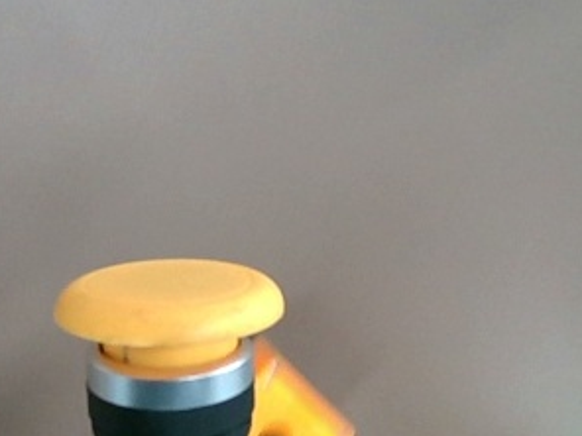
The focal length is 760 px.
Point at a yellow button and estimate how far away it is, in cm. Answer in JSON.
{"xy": [158, 313], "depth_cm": 13.0}
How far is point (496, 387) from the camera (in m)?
0.557
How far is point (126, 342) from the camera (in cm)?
12.8
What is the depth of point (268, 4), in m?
0.431
